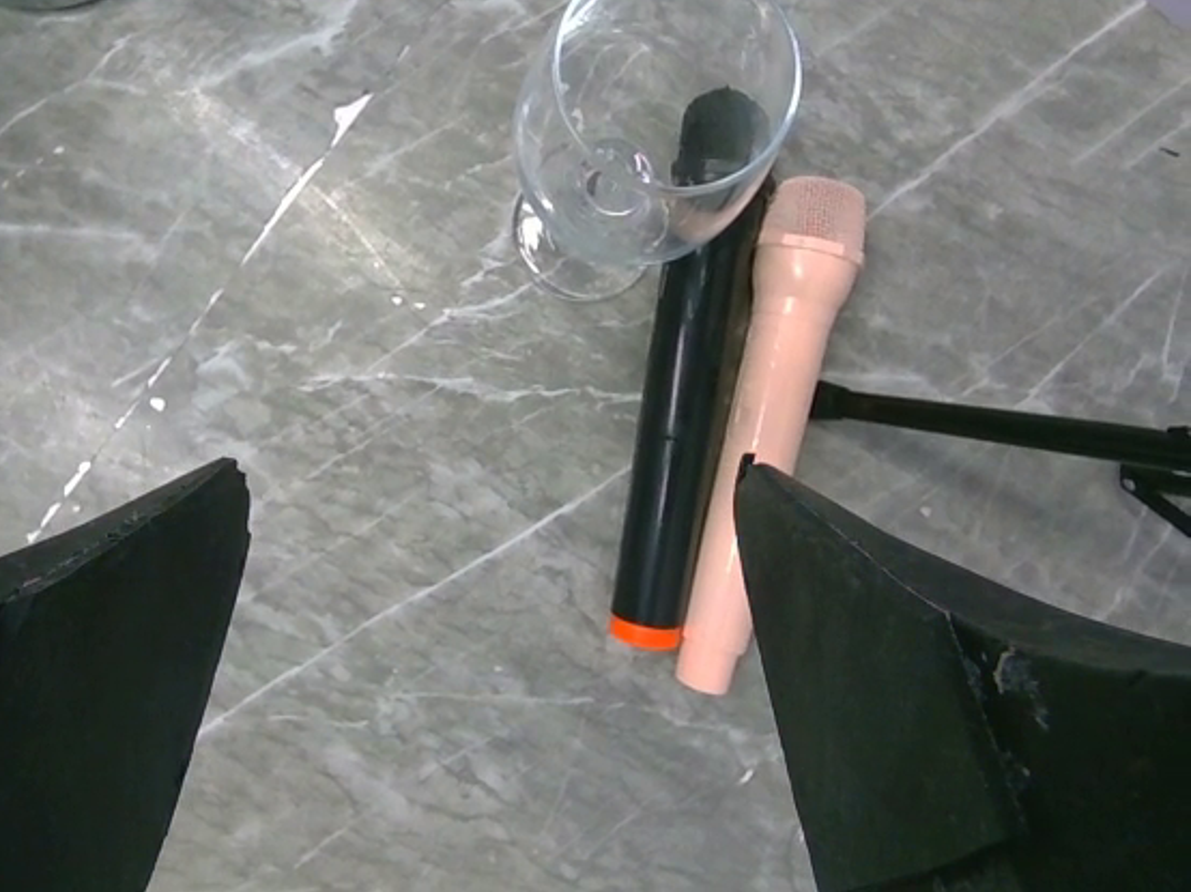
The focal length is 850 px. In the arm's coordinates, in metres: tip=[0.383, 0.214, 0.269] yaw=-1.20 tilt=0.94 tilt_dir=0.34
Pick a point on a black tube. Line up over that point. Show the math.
Black tube: at (1140, 446)
Going straight down, the gripper lands at: (495, 447)
Offset right in the image ≈ 0.208 m
Offset up in the image ≈ 0.003 m
Image right, in the arm's axes = (cos(yaw), sin(yaw)) = (cos(-1.20), sin(-1.20)) = (0.362, -0.932)
Image up, in the arm's axes = (-sin(yaw), cos(yaw)) = (0.932, 0.362)
Move = offset right · image right + offset up · image up = 0.208 · (0.362, -0.932) + 0.003 · (0.932, 0.362) = (0.078, -0.193) m
Target = tip + move = (0.383, 0.214) + (0.078, -0.193) = (0.461, 0.021) m
Distance to move = √(0.078² + (-0.193)²) = 0.208 m
Lined up already (within 0.02 m)? 0.208 ≥ 0.02, so no
